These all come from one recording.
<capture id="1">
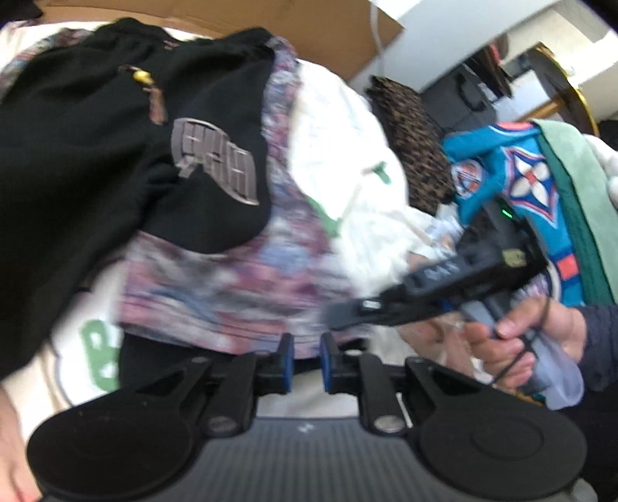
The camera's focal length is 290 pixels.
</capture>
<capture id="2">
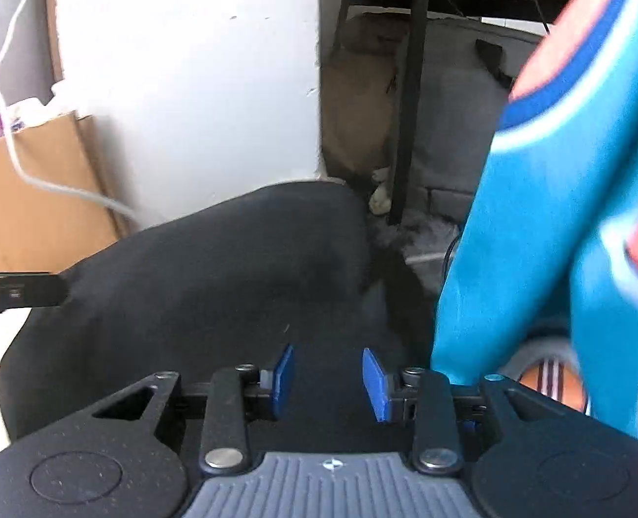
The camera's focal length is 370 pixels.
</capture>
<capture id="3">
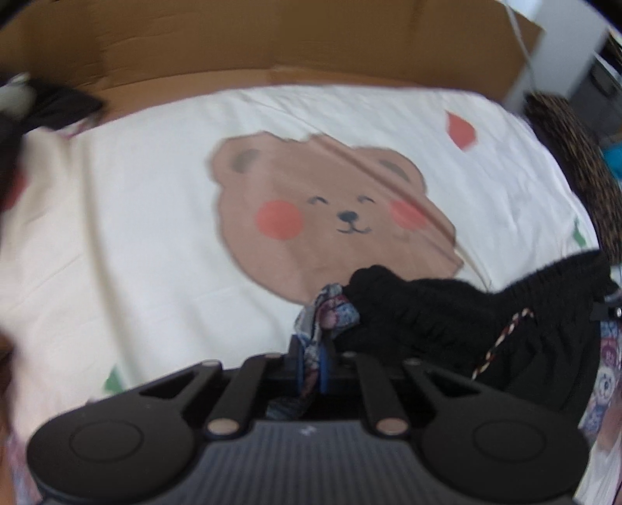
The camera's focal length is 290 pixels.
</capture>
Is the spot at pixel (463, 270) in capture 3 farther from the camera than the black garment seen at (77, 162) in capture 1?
Yes
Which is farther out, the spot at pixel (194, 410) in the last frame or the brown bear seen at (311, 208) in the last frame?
The brown bear seen at (311, 208) in the last frame
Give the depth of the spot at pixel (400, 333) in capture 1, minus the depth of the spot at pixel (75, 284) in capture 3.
14.6 cm
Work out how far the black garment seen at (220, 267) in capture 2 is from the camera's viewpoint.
22.7 cm
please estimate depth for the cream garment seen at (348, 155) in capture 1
38.7 cm
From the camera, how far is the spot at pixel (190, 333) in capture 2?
19.0 cm
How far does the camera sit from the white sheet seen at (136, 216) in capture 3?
19.9 cm
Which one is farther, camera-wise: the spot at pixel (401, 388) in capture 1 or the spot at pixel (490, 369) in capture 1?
The spot at pixel (490, 369) in capture 1
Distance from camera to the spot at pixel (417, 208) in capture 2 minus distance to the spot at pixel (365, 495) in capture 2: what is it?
42.3 cm
